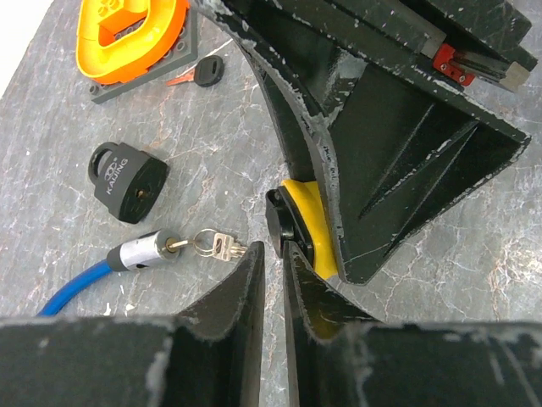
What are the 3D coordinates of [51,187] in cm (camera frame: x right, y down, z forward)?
(-22.8, -1.6, 38.2)

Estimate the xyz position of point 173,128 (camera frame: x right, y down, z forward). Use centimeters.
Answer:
(-8.4, -6.5, 31.8)

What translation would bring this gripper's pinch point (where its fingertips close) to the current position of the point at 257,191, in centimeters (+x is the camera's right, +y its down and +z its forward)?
(-1.1, -2.8, 11.3)

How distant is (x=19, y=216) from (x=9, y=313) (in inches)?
3.97

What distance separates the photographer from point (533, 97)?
19.4 cm

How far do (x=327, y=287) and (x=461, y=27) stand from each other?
2.90 inches

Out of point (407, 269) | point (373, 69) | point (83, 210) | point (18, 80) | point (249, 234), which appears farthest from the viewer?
point (18, 80)

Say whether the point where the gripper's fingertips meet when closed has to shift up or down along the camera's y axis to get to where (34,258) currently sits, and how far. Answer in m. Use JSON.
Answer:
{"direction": "down", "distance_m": 0.035}

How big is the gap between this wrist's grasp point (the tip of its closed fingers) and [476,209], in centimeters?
12.0

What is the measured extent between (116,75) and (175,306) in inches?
8.55

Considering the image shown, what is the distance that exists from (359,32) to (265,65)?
0.066 ft

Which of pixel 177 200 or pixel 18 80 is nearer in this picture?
pixel 177 200

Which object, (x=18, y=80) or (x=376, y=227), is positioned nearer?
(x=376, y=227)

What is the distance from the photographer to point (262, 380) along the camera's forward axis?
0.228m

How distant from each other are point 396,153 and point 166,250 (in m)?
0.196

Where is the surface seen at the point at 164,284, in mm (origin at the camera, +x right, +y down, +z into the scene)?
(-81, 62, 282)

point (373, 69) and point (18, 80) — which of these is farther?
point (18, 80)

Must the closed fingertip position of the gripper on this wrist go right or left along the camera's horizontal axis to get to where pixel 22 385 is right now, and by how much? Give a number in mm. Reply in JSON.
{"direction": "left", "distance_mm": 22}

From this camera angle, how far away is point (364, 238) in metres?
0.130

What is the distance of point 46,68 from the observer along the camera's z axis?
1.460ft

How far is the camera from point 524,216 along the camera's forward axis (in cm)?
18.3

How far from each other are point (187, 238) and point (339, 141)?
0.200m

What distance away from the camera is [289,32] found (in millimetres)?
82

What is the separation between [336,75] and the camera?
0.273 ft

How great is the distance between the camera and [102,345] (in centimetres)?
3.2

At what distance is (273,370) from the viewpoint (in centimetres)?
22.6

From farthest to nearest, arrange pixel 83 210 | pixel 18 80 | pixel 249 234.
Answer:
pixel 18 80, pixel 83 210, pixel 249 234
